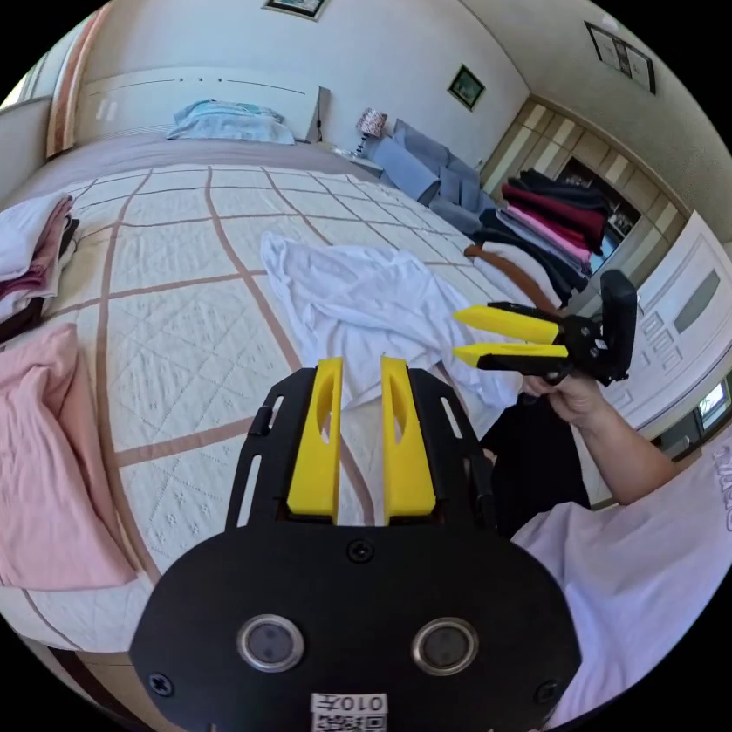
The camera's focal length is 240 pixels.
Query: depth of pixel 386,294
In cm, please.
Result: Approximately 37.8 cm.
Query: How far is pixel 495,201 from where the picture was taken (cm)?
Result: Depth: 307.2 cm.
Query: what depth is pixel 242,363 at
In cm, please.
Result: Maybe 21.9 cm.
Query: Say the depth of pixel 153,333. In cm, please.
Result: I'd say 19.0 cm.
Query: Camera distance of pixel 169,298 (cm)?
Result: Somewhere near 22.1 cm.
